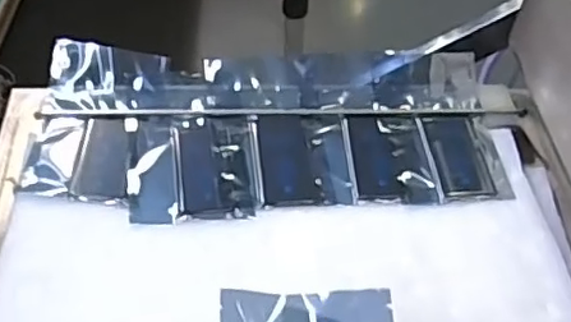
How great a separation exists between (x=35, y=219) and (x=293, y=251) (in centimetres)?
19.0

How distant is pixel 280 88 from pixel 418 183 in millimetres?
141

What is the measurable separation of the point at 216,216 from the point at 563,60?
0.291 metres

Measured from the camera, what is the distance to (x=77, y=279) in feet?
1.647

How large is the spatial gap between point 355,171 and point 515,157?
13.8 cm

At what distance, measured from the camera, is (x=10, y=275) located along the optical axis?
0.492 m

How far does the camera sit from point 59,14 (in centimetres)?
199.6

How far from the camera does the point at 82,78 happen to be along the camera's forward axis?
23.85 inches

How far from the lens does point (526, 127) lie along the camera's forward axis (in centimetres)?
68.1

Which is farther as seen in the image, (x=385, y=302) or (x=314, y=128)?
(x=314, y=128)

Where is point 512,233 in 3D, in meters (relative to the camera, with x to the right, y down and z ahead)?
(0.172, 0.054, 0.559)

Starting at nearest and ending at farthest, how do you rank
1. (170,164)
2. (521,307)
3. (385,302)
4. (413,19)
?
(385,302)
(521,307)
(170,164)
(413,19)

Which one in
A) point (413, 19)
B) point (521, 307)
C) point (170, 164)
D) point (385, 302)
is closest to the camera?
point (385, 302)

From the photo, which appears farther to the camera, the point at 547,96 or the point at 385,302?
the point at 547,96

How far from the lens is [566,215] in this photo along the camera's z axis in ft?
1.990

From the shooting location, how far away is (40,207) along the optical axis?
1.776 ft

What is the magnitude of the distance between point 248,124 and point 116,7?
4.988ft

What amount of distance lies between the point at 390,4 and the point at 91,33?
1.049 meters

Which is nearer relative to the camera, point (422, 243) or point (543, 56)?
point (422, 243)

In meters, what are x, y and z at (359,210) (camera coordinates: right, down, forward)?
(0.057, 0.038, 0.567)

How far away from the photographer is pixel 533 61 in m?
0.620

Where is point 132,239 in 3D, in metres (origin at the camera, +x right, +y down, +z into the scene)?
(-0.111, 0.057, 0.529)

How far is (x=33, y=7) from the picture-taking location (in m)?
1.955
